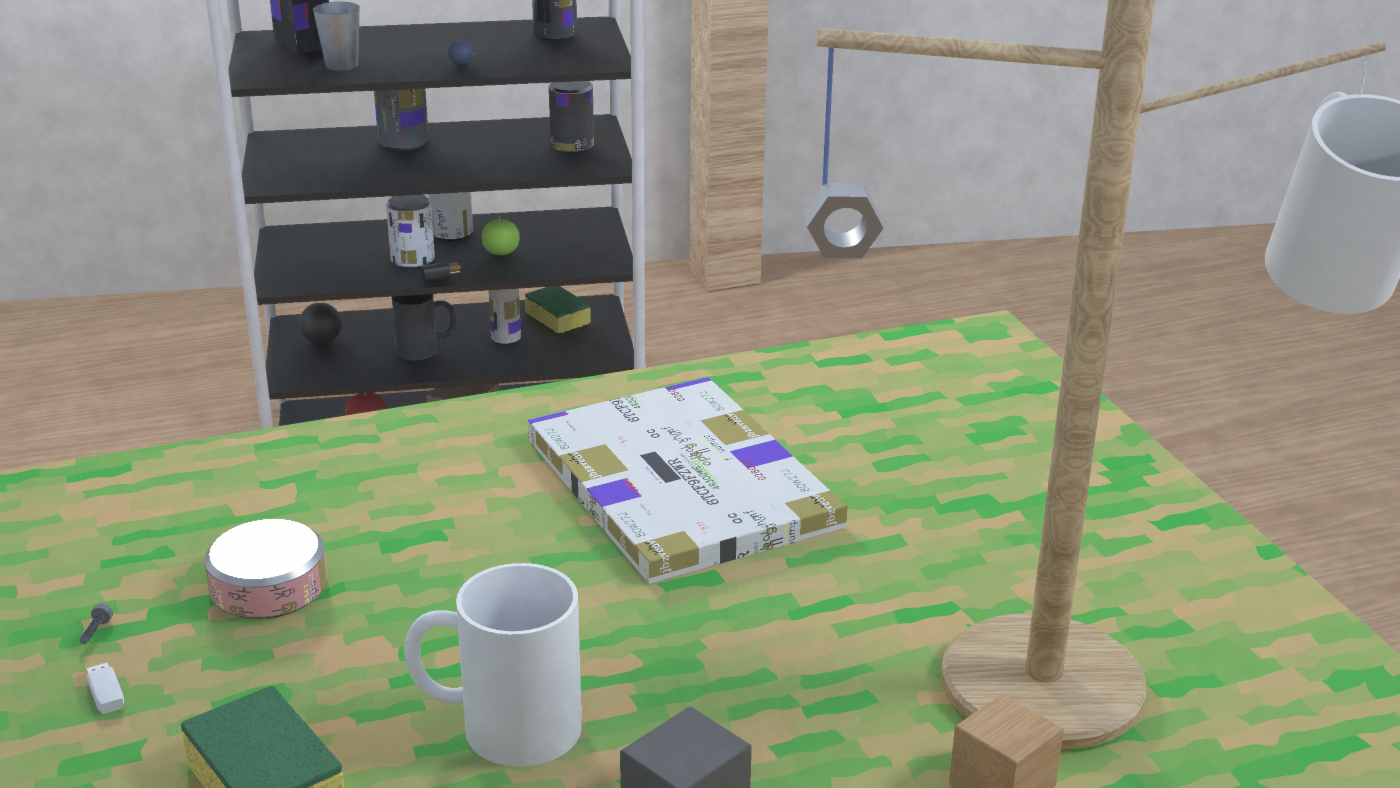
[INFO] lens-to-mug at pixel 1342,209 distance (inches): 38
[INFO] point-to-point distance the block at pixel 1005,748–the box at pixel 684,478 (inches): 16
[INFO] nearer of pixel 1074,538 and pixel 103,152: pixel 1074,538
